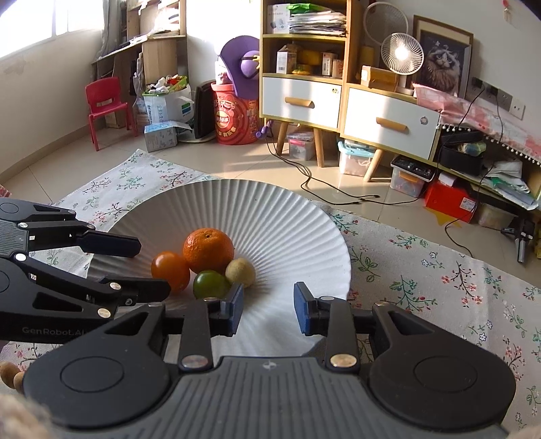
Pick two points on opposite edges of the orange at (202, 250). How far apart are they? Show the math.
Physical size ≈ 4.2 cm
Endpoints: (182, 250), (234, 251)
Size in the image = sqrt((234 - 182)^2 + (251 - 250)^2) = 52 px
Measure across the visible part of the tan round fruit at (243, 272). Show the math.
Physical size ≈ 2.3 cm
Endpoints: (227, 267), (255, 276)
Size in the image = sqrt((255 - 227)^2 + (276 - 267)^2) = 29 px
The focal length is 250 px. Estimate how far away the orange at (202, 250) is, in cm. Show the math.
Depth = focal length * physical size / size in the image = 250 * 4.2 / 52 = 20.2 cm
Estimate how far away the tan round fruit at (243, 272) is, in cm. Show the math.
Depth = focal length * physical size / size in the image = 250 * 2.3 / 29 = 19.8 cm
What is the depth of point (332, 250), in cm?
19.2
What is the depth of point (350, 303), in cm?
19.6
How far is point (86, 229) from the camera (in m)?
0.154
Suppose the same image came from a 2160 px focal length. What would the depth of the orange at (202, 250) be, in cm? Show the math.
Depth = focal length * physical size / size in the image = 2160 * 4.2 / 52 = 174.5 cm
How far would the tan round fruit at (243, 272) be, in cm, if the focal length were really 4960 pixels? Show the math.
Depth = focal length * physical size / size in the image = 4960 * 2.3 / 29 = 393.4 cm
